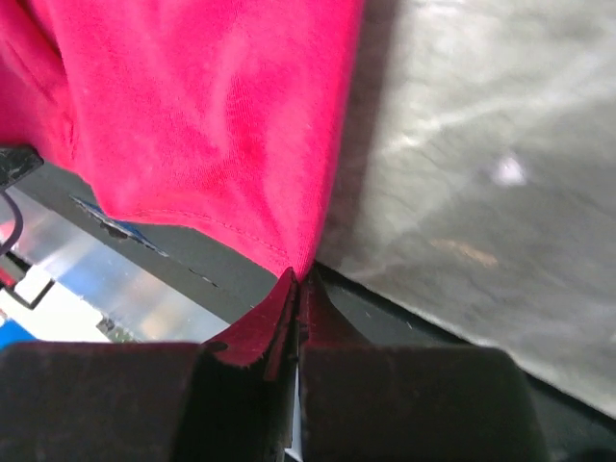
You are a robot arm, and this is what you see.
> Find the distance between the spot at pixel (343, 299) and the camera.
Close to 16.2 centimeters.
> Find the distance between the spot at pixel (298, 135) and the spot at pixel (78, 172).
About 14.6 centimeters.
> What distance separates the spot at pixel (60, 83) from the camera?
The spot at pixel (60, 83) sits about 16.2 centimeters away.
